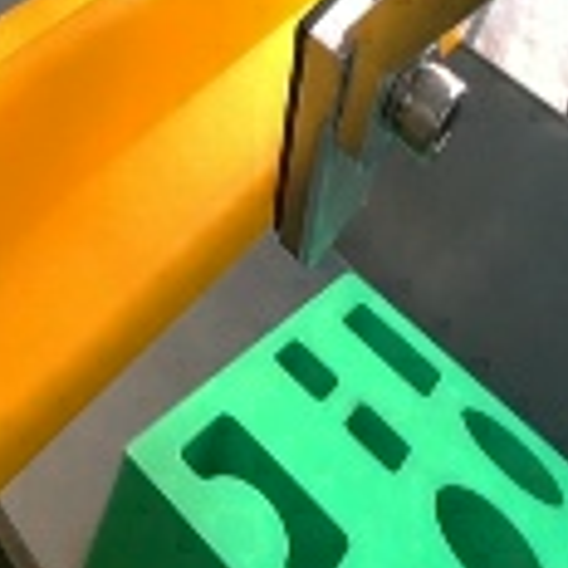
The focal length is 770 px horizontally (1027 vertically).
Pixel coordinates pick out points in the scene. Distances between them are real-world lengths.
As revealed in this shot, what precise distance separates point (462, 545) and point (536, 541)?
0.032 meters

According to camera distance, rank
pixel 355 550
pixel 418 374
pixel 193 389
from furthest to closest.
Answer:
1. pixel 418 374
2. pixel 193 389
3. pixel 355 550

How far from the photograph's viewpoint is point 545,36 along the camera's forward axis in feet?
2.118

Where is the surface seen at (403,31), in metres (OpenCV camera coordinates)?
(0.016, -0.025, 0.105)

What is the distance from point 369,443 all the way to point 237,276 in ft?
0.531

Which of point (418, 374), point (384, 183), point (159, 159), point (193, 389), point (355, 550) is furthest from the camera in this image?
point (384, 183)

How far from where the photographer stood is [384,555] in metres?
0.304

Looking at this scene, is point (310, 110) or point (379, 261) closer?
point (310, 110)

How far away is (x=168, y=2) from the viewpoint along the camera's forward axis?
0.130 meters

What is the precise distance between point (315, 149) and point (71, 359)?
4.4 centimetres

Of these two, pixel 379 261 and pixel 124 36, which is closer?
pixel 124 36

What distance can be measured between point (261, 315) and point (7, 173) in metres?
0.380

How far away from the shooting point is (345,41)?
10.4 centimetres

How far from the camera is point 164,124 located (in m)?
0.137

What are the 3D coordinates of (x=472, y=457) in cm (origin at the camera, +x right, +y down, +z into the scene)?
(8.9, 6.3, 39.0)

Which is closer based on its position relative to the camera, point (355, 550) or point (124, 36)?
point (124, 36)

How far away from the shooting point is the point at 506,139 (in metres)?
0.568

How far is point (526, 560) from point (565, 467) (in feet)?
0.281

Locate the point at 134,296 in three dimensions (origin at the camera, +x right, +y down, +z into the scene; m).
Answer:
(-0.024, 0.001, 0.121)

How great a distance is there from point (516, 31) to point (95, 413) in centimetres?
45.4

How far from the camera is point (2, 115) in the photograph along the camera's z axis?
11.0 centimetres

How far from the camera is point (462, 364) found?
575 millimetres

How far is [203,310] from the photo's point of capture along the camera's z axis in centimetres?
45.7
